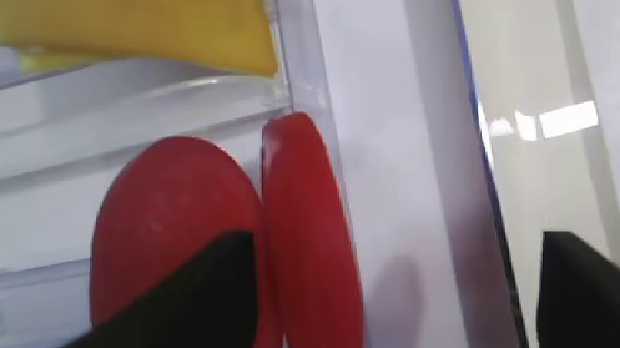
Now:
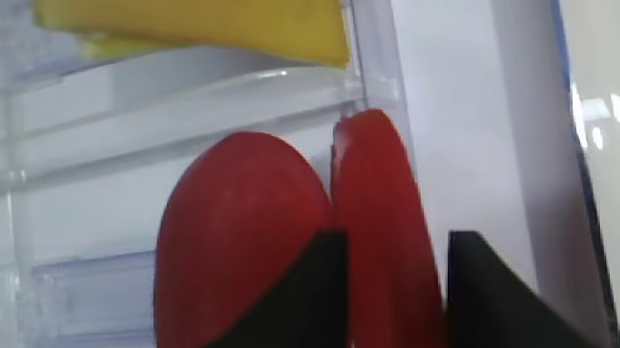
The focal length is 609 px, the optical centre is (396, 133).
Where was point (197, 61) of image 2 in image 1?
[131, 73]
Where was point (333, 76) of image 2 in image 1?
[263, 85]
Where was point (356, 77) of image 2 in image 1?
[284, 86]
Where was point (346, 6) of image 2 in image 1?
[273, 21]
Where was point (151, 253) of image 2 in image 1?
[85, 261]
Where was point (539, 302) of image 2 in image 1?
on the gripper
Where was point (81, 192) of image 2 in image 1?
[14, 203]
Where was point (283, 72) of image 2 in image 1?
[214, 81]
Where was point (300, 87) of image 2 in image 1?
[231, 97]
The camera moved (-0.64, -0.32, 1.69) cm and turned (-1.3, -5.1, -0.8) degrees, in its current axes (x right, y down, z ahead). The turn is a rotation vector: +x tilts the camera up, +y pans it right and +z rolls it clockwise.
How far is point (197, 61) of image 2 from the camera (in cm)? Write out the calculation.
Match in image 1: (131, 73)
Lens distortion: small
Corrected for the turn = (131, 73) rotated by (1.3, 5.1, 0.8) degrees = (194, 58)
Shift in x = 194 - 197 = -3 px, too small to triangulate
Depth ~ 22.9 cm
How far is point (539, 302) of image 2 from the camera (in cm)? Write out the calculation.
Match in image 1: it moves with the camera, so can't triangulate
Depth ~ 8.9 cm
